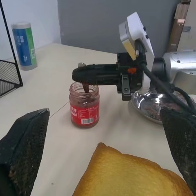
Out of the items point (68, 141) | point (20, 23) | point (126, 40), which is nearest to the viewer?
point (126, 40)

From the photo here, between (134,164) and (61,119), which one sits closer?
(134,164)

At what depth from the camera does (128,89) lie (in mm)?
212

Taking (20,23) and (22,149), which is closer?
(22,149)

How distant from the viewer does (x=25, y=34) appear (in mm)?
501

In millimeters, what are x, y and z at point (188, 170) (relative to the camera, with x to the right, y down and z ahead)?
(42, 33, 75)

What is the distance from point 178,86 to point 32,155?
0.241 m

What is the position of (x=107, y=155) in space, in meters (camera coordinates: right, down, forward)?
(0.014, 0.088, 0.244)

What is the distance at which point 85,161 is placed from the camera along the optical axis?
0.859 ft

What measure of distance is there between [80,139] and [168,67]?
0.629 ft

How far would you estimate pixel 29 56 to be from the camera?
0.525 meters

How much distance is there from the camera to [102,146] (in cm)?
26.1

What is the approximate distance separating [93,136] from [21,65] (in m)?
0.387

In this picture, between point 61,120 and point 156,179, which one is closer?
point 156,179

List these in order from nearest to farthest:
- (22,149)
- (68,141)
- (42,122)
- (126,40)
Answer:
(22,149) → (42,122) → (126,40) → (68,141)

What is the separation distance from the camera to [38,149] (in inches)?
3.04

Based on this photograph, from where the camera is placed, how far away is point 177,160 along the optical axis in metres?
0.083

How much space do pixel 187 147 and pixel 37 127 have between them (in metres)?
0.071

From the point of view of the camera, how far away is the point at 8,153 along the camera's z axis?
0.187 ft

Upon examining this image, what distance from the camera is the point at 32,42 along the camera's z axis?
528 mm

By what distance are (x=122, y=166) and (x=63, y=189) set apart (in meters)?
0.089

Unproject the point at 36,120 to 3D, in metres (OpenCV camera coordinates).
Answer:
(-0.030, 0.011, 0.078)

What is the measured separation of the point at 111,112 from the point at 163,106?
0.112 metres
